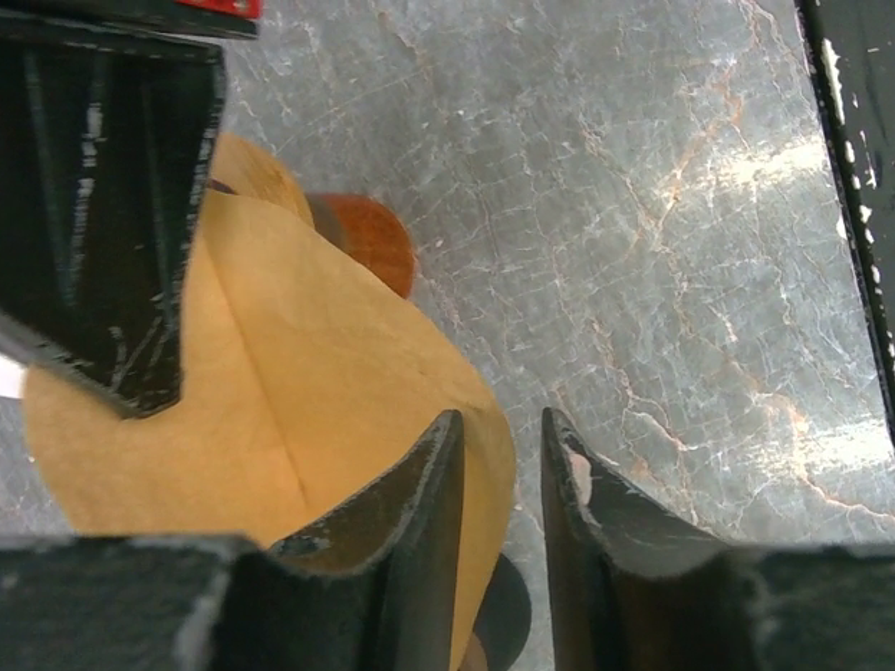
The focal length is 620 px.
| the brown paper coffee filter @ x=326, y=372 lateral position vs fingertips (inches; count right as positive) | -1.7 |
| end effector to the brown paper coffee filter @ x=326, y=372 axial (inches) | 0.5 |
